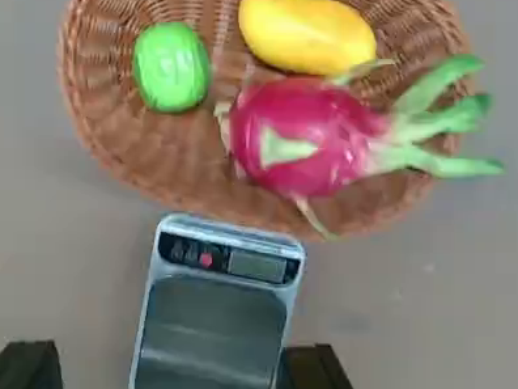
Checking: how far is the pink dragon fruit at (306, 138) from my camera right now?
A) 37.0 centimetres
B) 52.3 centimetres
A
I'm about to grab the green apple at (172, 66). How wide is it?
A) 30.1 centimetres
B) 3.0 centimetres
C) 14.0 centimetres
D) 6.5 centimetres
D
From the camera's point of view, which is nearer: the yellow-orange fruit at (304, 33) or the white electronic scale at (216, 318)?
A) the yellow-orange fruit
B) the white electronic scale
A
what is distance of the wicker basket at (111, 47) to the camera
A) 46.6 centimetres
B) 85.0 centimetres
A
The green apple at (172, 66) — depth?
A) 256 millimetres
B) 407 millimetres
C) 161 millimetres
B
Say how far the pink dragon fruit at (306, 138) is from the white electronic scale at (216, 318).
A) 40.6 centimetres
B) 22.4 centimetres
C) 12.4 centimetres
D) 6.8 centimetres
B
